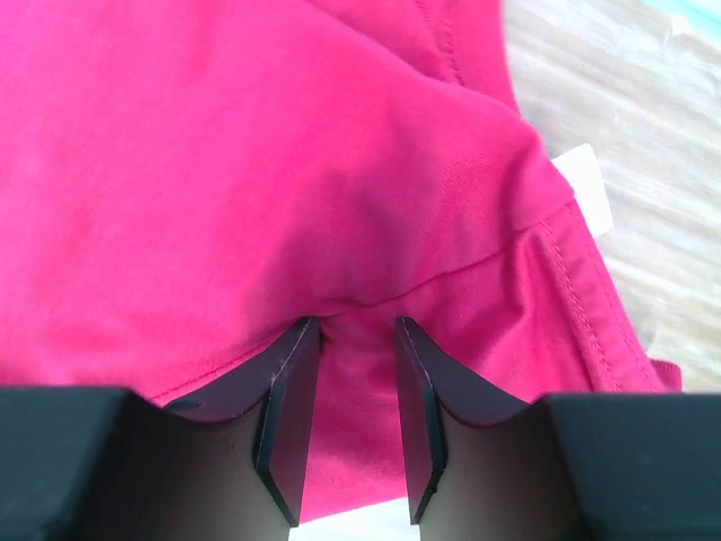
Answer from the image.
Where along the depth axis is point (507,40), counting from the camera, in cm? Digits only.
14
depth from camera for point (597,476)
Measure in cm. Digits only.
3
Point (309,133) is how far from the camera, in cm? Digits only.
13
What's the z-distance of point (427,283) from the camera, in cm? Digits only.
14
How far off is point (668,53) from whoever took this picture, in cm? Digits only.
15
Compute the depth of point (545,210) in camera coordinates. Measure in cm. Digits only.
13
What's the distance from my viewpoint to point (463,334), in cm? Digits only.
15
